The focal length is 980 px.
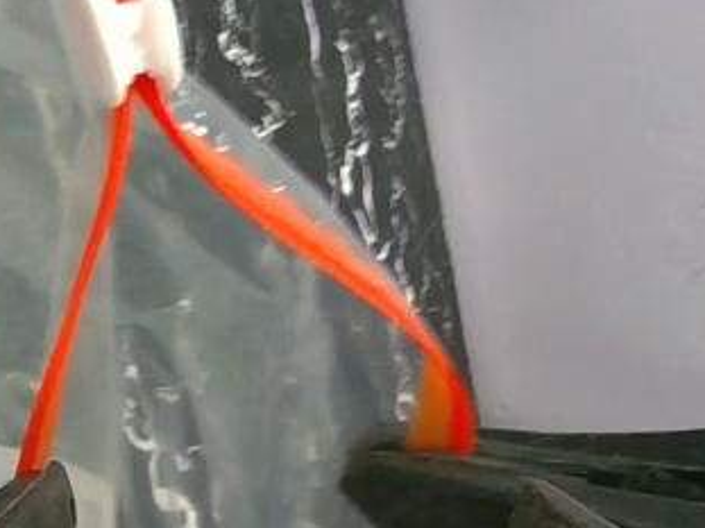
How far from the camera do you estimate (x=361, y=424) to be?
0.678 ft

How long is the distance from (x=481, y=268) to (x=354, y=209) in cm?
18.7

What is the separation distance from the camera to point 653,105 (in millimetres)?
756

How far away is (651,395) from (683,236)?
0.425ft

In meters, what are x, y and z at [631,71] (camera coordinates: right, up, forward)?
(0.207, 0.142, 0.762)

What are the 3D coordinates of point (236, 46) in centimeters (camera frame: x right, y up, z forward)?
(-6.9, 12.7, 59.1)

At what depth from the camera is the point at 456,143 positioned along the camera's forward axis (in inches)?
32.51

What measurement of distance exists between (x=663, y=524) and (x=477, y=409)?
26.12 inches

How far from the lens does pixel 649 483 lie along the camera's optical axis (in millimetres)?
195

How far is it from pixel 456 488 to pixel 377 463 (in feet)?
0.055

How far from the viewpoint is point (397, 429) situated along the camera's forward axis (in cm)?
20.3

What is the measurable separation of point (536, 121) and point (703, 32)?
0.136 meters

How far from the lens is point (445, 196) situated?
32.08 inches

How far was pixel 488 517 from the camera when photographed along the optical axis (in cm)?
18.8

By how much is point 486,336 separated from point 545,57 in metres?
0.233

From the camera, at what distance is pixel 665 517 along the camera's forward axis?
0.181m

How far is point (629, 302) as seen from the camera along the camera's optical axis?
789mm

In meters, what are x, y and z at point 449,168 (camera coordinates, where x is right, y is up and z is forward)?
(0.079, 0.077, 0.824)
